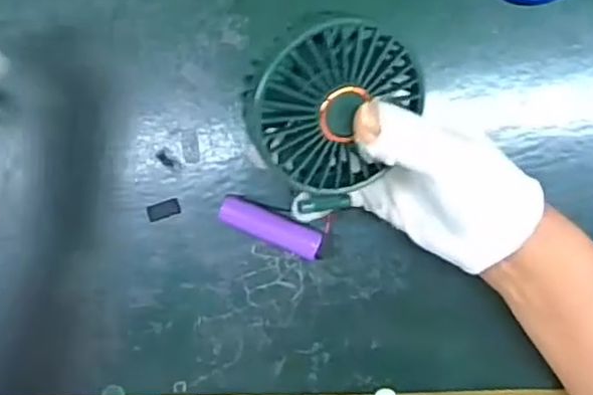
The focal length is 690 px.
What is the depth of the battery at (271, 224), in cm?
43.9
